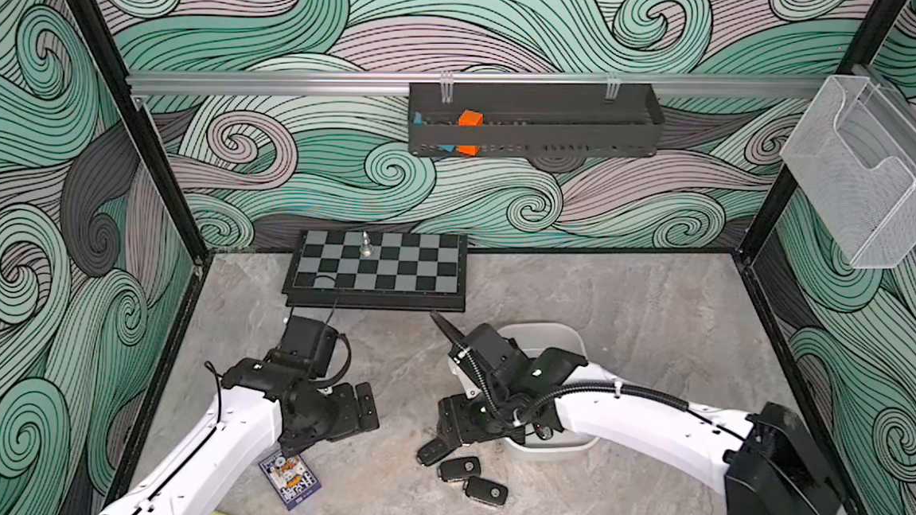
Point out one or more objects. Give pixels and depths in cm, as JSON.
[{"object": "orange block in tray", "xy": [467, 117], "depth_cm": 88.9}, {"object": "black chessboard", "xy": [411, 271], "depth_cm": 115.3}]
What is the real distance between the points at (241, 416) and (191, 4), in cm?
68.2
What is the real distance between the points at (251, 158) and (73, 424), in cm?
55.0
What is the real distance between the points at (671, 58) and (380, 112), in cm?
50.0
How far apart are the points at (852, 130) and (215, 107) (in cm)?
107.8
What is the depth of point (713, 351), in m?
1.076
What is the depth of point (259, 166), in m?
1.117
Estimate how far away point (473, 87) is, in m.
0.951
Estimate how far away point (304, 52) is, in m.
0.950
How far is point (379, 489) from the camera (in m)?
0.907
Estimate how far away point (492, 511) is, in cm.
88.0
